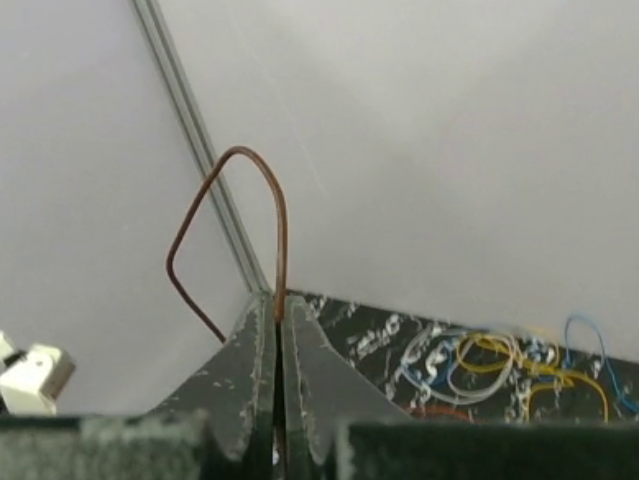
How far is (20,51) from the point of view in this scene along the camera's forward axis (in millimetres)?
862

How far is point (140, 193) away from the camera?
1046 mm

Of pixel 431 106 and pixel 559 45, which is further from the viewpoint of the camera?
pixel 431 106

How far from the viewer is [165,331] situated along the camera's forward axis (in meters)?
1.123

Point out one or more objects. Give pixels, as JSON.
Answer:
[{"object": "thin brown cable", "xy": [281, 226]}]

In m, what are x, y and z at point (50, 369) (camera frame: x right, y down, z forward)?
(-0.225, 0.108, 0.527)

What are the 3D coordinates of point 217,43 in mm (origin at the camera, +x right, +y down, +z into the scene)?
(-156, -300, 967)

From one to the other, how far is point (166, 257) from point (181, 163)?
164 millimetres

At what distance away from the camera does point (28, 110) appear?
2.891 ft

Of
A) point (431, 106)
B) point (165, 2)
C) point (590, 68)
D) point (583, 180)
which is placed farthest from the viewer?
point (165, 2)

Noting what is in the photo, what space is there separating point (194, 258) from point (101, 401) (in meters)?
0.290

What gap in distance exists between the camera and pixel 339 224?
1061 millimetres

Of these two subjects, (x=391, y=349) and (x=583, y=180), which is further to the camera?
(x=391, y=349)

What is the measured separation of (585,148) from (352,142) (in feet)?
1.054

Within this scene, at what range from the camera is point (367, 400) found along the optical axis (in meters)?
0.087

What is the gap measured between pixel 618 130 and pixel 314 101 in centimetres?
40.6

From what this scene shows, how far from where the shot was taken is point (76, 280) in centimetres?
97.3

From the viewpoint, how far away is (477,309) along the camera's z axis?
1.000 metres
